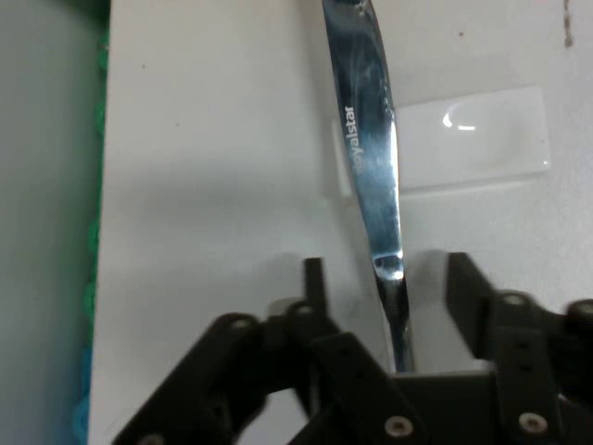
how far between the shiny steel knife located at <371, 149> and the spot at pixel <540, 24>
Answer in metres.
0.079 meters.

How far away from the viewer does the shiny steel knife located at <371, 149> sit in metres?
0.204 meters.

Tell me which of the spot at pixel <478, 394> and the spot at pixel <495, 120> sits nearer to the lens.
The spot at pixel <478, 394>.

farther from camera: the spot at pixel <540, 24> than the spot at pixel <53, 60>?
Nope.

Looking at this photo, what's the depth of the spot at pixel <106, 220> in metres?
0.244 meters.

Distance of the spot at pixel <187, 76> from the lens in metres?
0.236 meters.

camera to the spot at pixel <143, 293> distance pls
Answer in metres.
0.238 meters.

